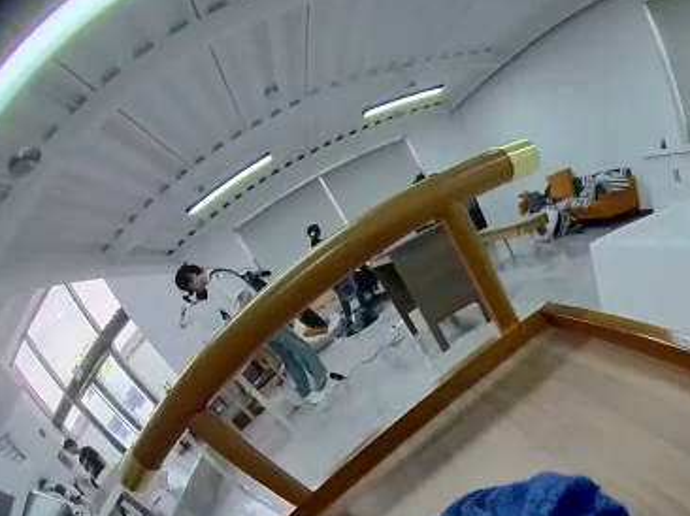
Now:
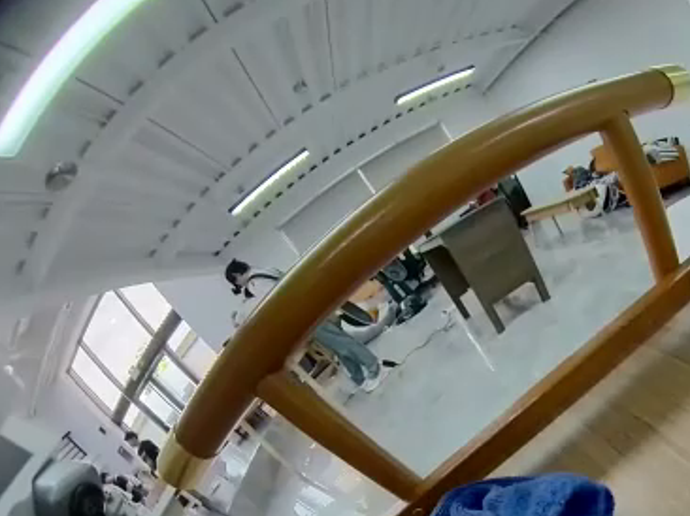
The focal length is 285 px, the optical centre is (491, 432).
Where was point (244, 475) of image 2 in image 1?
[185, 487]
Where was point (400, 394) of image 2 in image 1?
[344, 408]
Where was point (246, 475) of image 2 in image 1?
[187, 487]
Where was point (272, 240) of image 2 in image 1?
[227, 241]
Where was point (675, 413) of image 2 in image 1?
[467, 446]
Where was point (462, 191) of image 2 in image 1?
[317, 288]
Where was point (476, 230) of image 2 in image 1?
[422, 253]
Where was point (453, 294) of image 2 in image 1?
[402, 310]
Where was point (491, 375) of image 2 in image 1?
hidden
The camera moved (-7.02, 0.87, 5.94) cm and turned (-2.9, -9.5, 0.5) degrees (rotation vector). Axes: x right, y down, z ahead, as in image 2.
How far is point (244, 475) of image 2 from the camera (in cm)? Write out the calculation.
Same point in image 1: (185, 487)
Lens distortion: too large to triangulate
Depth ~ 223.0 cm
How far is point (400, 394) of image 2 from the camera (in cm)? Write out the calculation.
Same point in image 1: (344, 408)
Lens distortion: too large to triangulate
Depth ~ 214.2 cm
